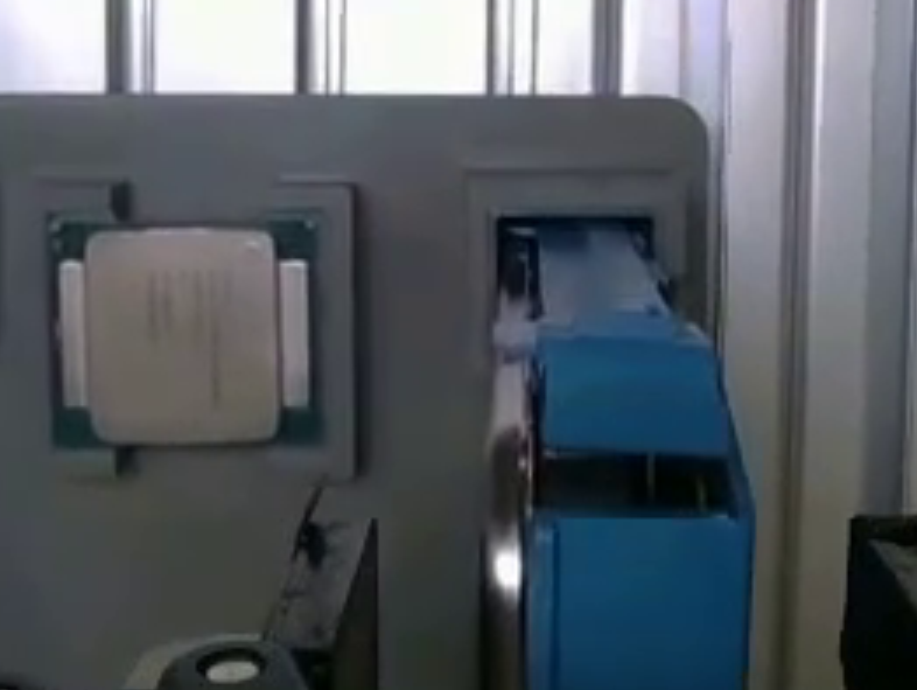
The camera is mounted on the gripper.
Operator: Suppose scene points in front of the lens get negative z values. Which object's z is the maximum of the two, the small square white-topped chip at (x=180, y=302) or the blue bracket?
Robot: the blue bracket
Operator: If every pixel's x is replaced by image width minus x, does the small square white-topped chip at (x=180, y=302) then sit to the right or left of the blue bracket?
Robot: right
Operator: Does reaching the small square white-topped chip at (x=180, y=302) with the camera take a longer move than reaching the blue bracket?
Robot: yes
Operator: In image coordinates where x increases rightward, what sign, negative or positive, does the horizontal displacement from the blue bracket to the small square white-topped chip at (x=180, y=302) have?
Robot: negative
